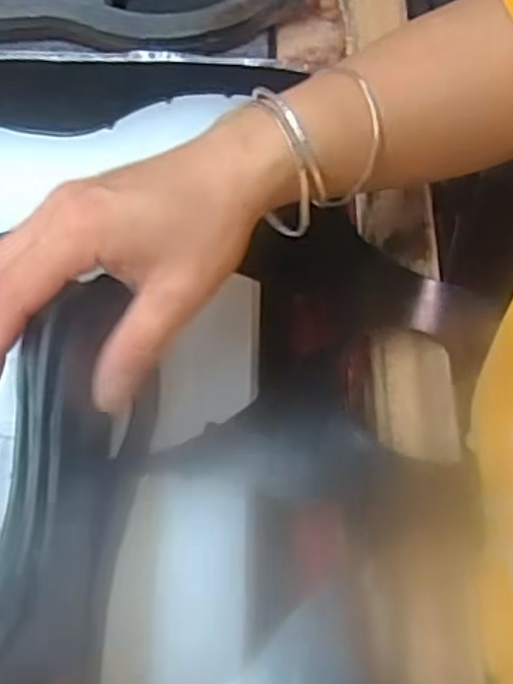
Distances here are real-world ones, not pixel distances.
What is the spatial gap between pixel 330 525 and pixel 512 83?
20.9 cm

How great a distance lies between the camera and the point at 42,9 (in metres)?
0.481

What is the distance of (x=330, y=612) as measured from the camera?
0.317 meters

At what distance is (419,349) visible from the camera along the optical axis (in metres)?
0.394

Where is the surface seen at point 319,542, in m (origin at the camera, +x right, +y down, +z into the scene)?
(0.025, 0.078, 0.327)

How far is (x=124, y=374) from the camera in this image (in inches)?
11.65

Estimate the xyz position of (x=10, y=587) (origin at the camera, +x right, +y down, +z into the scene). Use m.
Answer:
(-0.075, 0.073, 0.253)

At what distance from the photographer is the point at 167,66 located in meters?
0.434

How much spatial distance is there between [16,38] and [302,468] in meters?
0.342

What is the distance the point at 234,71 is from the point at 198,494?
23.6cm

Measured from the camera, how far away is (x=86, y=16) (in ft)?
1.568

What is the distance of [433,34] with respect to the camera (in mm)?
343

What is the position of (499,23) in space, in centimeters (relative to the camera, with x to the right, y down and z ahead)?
(10.9, -14.2, 33.7)

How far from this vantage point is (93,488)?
33.3 centimetres

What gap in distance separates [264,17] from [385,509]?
0.320 meters

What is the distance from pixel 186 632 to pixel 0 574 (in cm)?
8.9

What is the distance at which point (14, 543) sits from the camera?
0.261m
